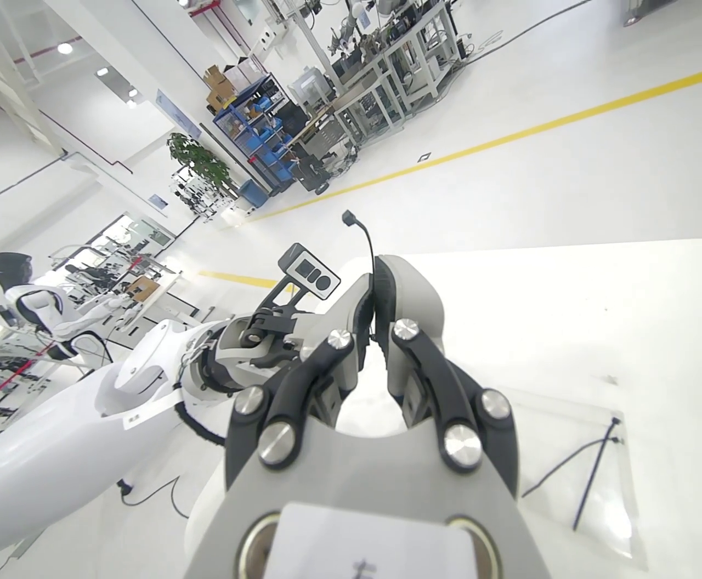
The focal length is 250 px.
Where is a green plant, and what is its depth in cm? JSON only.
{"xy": [184, 147], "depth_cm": 461.4}
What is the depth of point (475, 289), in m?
0.392
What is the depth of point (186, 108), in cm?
424.5
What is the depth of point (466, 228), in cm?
152.9
